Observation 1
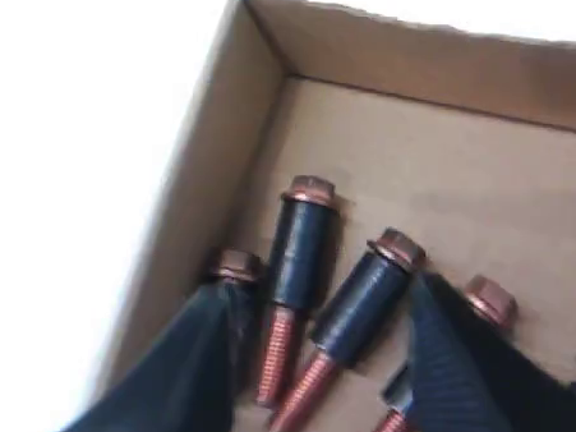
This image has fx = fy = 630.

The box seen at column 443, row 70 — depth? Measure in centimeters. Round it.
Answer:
19 cm
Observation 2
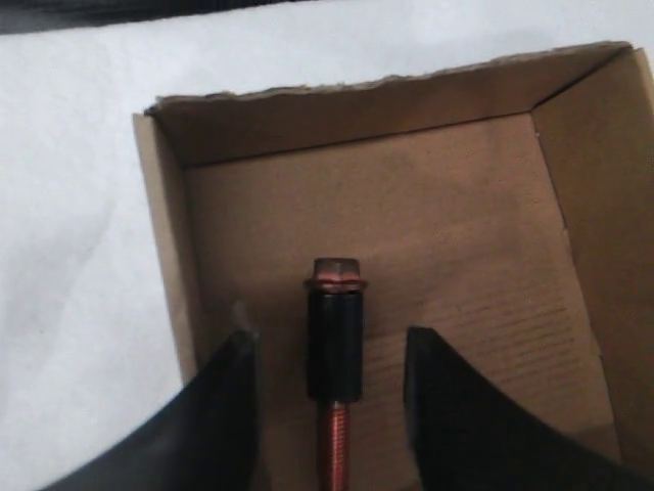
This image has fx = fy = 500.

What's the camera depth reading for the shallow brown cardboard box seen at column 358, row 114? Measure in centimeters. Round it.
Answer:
16 cm
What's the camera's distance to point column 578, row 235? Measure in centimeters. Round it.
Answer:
19 cm
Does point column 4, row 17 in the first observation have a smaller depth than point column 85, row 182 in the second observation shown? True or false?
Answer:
false
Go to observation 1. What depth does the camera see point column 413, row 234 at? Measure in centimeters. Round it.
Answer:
21 cm
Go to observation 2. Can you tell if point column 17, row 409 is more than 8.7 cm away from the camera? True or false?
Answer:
true
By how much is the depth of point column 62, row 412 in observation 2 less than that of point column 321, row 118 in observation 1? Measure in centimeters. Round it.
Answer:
7 cm
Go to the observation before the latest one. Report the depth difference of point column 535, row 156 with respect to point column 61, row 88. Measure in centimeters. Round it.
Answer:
-5 cm
